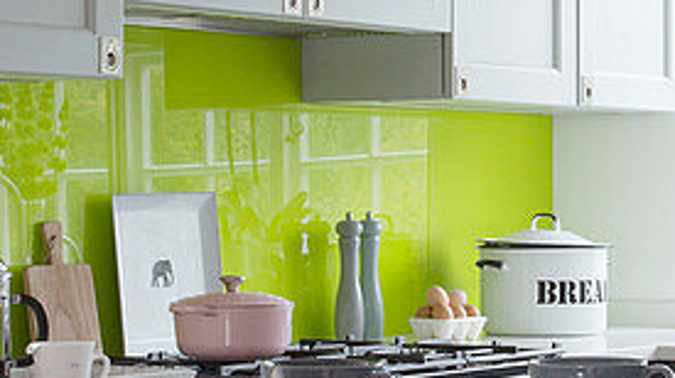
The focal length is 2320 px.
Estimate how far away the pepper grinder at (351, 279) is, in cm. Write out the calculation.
Edges: (349, 215), (349, 343)
True span ~ 29.8 cm
Apparent span = 343 - 215 = 128 px
Depth = focal length * true span / apparent span = 2320 * 29.8 / 128 = 540.1 cm
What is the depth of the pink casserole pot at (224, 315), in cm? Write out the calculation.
Edges: (172, 321), (292, 321)
True span ~ 22.6 cm
Apparent span = 292 - 172 = 120 px
Depth = focal length * true span / apparent span = 2320 * 22.6 / 120 = 436.9 cm
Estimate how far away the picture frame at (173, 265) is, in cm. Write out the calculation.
Edges: (162, 192), (173, 354)
True span ~ 34.4 cm
Apparent span = sqrt((173 - 162)**2 + (354 - 192)**2) = 162 px
Depth = focal length * true span / apparent span = 2320 * 34.4 / 162 = 492.6 cm
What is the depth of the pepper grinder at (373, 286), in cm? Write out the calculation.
Edges: (369, 215), (373, 343)
True span ~ 30.2 cm
Apparent span = sqrt((373 - 369)**2 + (343 - 215)**2) = 128 px
Depth = focal length * true span / apparent span = 2320 * 30.2 / 128 = 547.4 cm
